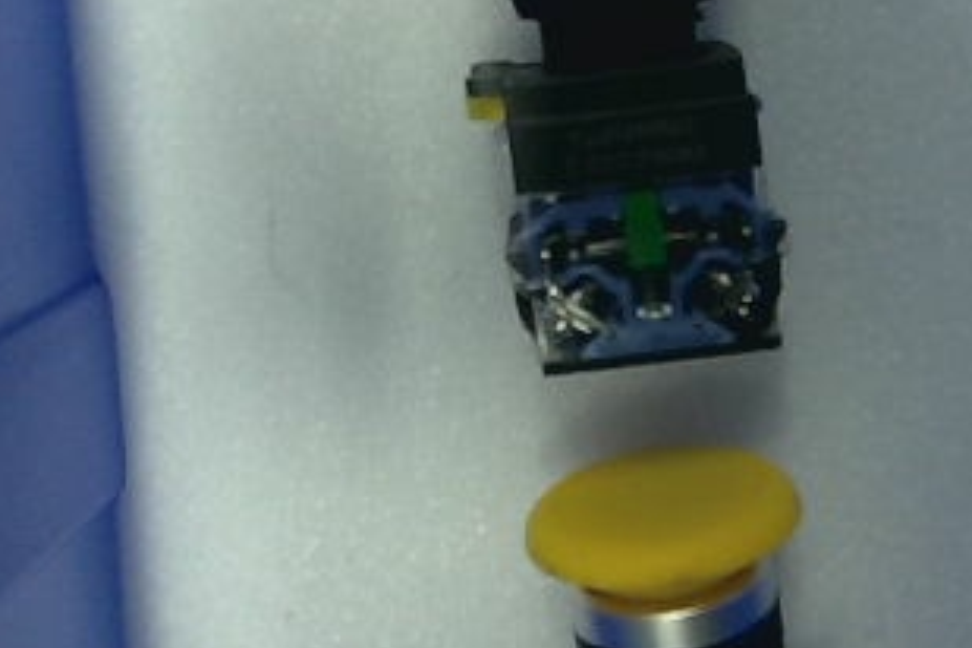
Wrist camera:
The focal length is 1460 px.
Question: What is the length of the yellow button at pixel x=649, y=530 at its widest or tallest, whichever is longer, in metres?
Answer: around 0.037 m

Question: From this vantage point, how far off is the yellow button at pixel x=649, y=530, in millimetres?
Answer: 198 mm or so.

